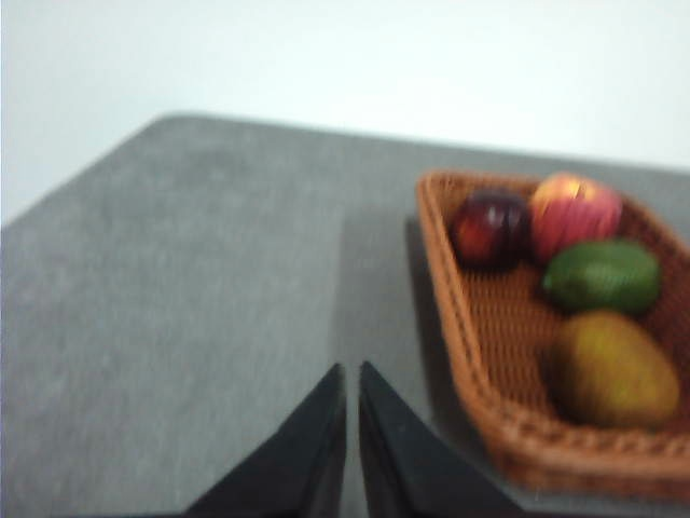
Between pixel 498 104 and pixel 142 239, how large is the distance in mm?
512

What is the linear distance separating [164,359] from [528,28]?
23.59 inches

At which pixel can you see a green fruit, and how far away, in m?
(603, 276), 0.325 m

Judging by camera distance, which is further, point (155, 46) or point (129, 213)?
point (155, 46)

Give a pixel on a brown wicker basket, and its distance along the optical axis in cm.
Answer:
(490, 355), 30.7 cm

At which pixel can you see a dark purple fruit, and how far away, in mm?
[490, 228], 363 mm

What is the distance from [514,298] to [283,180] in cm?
28.3

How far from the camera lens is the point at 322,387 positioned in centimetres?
10.7

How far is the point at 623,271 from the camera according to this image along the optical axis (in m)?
0.326

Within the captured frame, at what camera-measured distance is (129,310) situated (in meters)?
0.318

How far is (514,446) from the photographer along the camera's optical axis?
0.642 ft

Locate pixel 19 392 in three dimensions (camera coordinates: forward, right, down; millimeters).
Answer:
(252, -171, 68)

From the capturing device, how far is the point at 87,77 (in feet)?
2.203

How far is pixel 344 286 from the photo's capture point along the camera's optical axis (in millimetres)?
370

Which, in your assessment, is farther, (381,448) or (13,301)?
(13,301)

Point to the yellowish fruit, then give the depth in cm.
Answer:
[611, 369], 24.4 cm

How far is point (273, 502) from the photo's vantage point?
70 mm

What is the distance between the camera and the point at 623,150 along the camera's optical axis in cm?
71.8

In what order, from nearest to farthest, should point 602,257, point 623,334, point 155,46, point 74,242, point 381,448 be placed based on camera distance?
point 381,448 → point 623,334 → point 602,257 → point 74,242 → point 155,46

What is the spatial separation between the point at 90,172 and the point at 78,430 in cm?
33.5

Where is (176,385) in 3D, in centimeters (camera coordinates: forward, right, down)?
(26.8, -9.7, 6.9)

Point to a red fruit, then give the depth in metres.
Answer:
(574, 215), 0.365 metres
